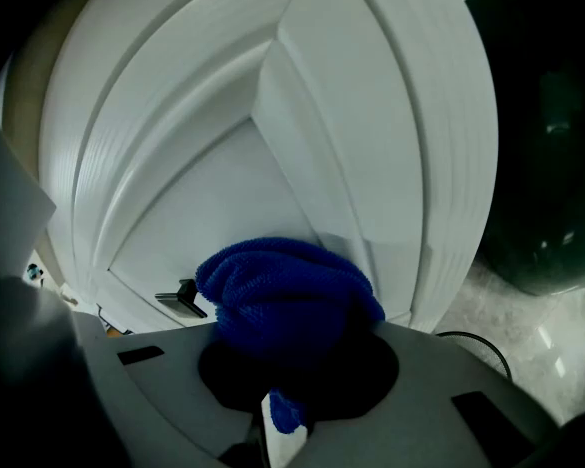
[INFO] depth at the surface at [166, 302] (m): 0.092
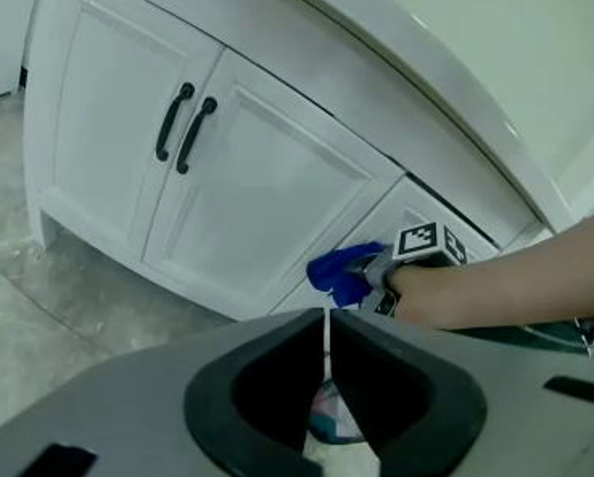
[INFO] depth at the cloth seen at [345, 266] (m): 0.408
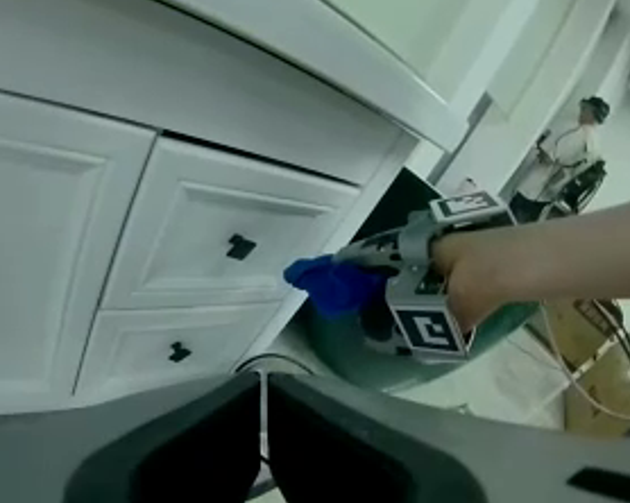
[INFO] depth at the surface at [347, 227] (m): 0.535
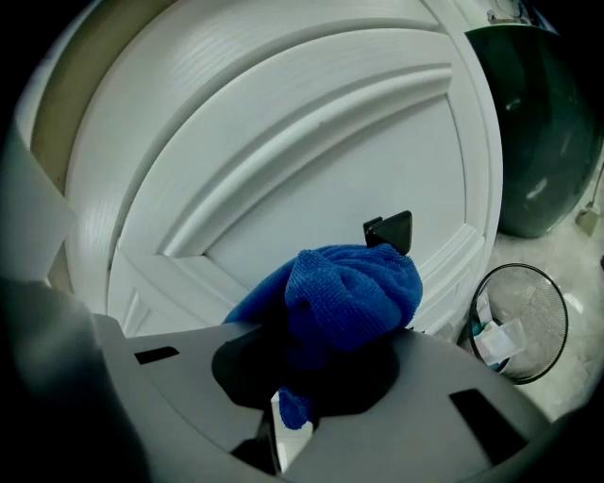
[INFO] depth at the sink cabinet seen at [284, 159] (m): 0.048
